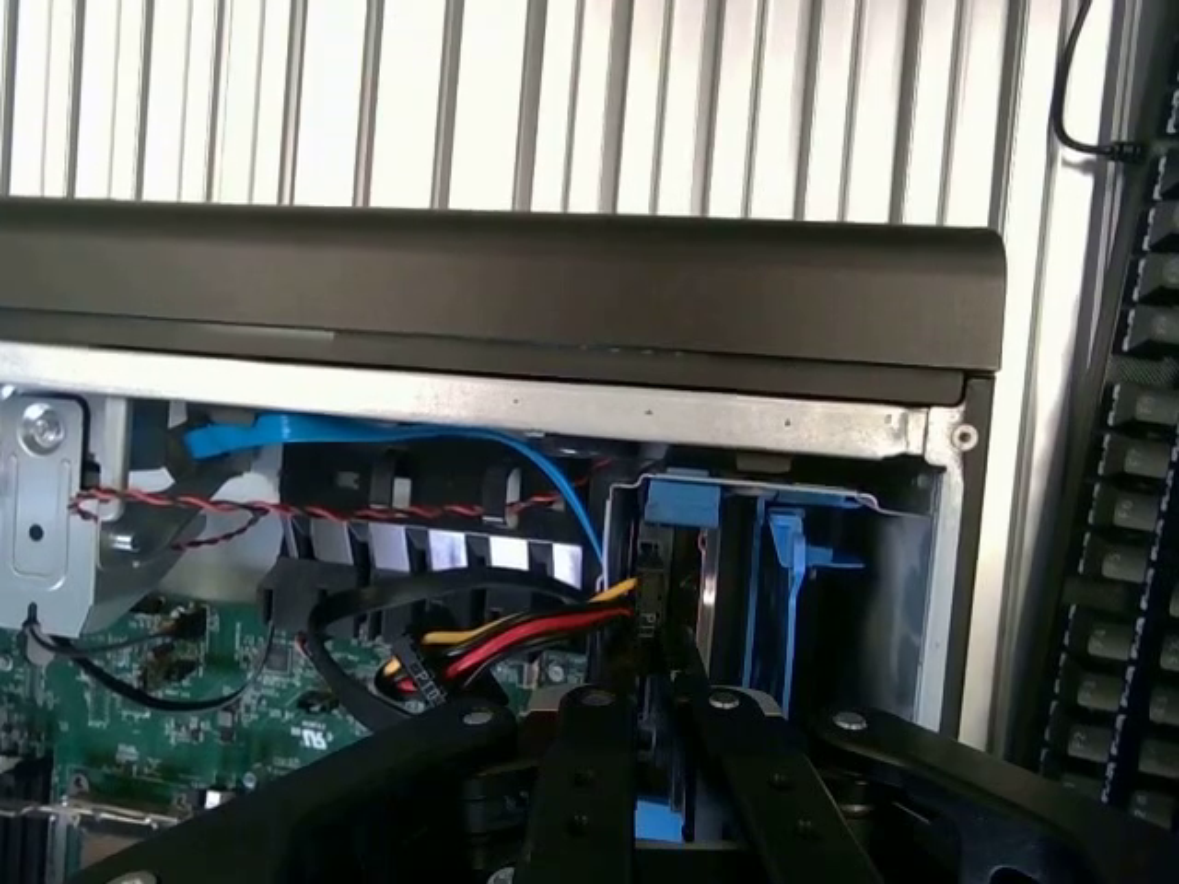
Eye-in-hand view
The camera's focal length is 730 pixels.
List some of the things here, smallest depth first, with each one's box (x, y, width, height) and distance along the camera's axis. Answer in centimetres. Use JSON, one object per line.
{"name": "blue plastic drive bracket", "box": [643, 479, 79, 50], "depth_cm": 16.2}
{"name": "metal bracket", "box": [0, 394, 96, 241], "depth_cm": 25.8}
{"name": "green circuit board", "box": [0, 606, 586, 214], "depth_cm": 35.3}

